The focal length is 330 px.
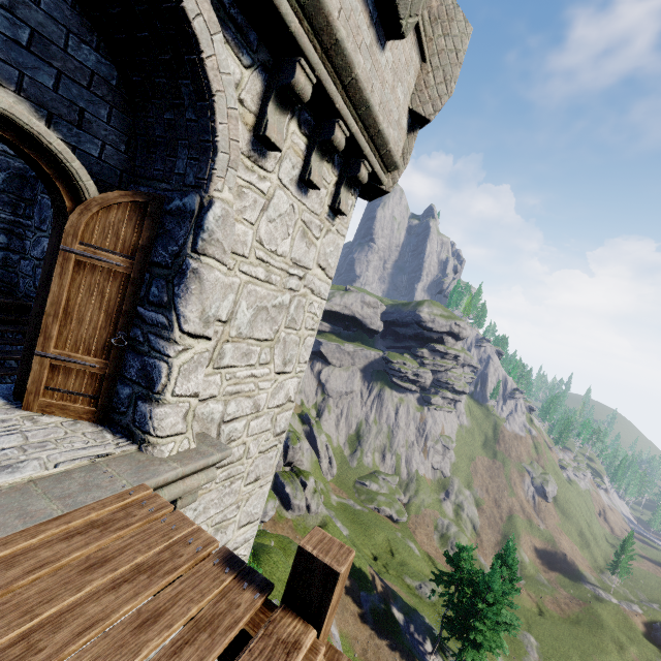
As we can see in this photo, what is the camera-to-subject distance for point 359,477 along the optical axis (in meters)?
69.8

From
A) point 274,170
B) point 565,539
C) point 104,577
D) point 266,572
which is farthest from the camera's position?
point 565,539

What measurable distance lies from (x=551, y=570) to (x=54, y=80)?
3822 inches

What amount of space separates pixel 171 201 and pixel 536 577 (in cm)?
9049

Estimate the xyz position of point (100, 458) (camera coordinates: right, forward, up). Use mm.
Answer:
(-2222, 3195, -1233)

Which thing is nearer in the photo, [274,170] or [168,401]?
[168,401]

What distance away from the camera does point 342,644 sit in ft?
99.3

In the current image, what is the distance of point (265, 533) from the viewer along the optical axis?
95.4ft

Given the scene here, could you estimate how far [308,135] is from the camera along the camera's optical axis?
175 inches

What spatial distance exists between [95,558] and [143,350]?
1941 mm

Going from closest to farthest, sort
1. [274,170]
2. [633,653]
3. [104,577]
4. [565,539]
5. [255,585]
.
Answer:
[104,577] → [255,585] → [274,170] → [633,653] → [565,539]

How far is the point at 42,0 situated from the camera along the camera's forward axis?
283cm

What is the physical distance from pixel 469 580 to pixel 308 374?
51082 mm

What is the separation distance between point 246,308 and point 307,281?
56.8 inches

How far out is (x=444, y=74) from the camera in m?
5.85

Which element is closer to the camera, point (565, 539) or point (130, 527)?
point (130, 527)

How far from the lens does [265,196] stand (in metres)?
4.09

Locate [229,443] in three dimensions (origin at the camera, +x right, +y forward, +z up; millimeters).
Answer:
(-1516, 4977, -1703)

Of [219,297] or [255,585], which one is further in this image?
[219,297]

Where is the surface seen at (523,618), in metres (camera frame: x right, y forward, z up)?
(30.91, 53.03, -46.15)

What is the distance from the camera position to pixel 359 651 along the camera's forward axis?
30969 mm

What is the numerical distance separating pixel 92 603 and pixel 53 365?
260cm

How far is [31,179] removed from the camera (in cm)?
796
